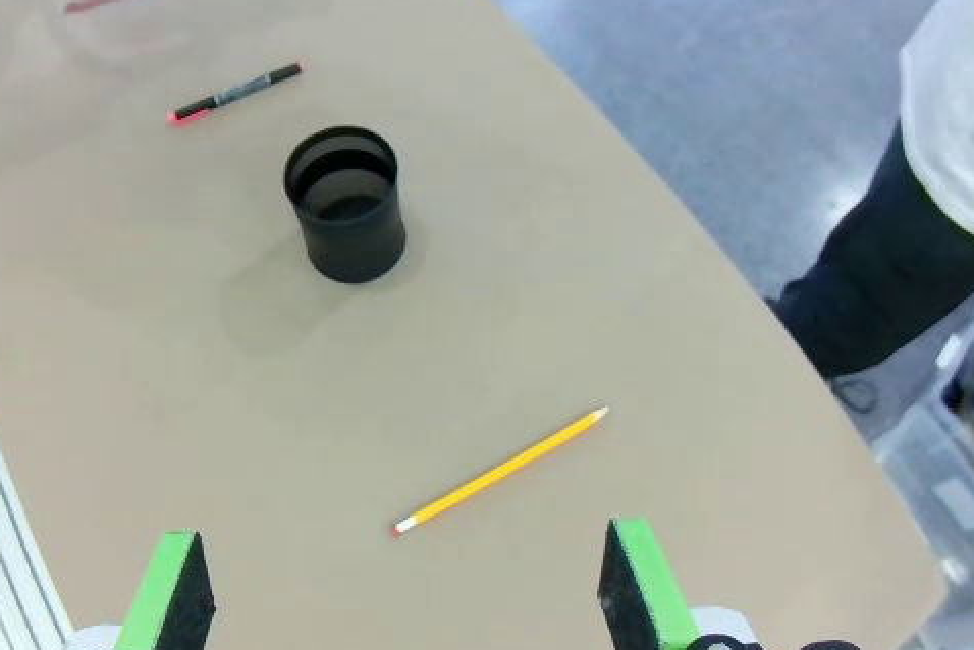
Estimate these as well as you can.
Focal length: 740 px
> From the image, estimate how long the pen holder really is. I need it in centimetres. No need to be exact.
12 centimeters
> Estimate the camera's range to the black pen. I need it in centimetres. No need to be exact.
66 centimeters
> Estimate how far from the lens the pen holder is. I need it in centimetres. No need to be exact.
56 centimeters
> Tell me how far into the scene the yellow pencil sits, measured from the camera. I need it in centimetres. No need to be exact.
53 centimeters
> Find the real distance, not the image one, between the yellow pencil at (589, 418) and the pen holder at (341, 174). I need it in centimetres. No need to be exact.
26 centimeters
